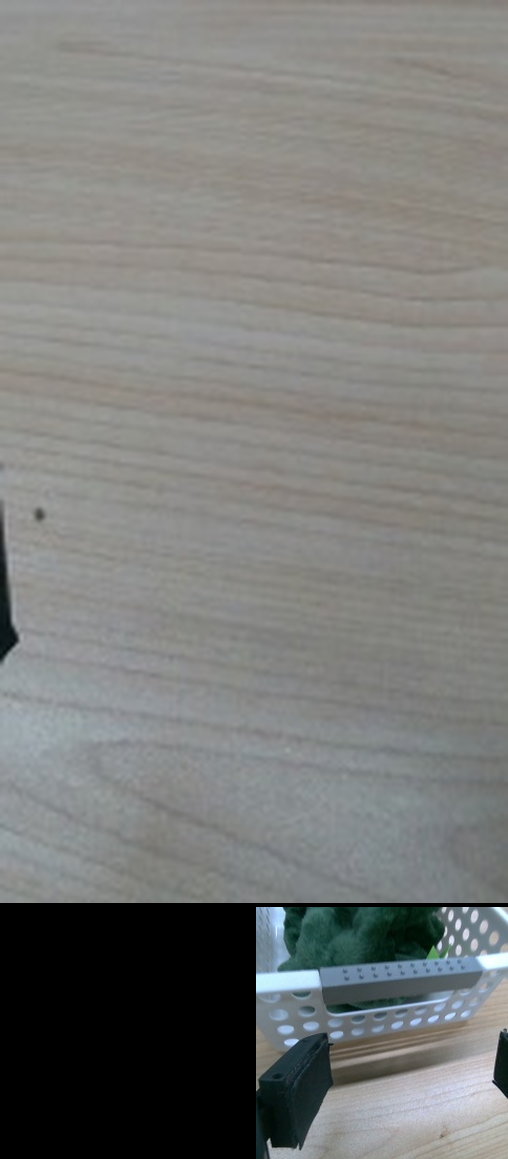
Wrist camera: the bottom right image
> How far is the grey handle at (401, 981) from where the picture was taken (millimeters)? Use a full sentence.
The grey handle at (401, 981) sits 104 millimeters from the camera.
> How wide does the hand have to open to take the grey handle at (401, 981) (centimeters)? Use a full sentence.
The grey handle at (401, 981) measures 1.6 centimeters across.
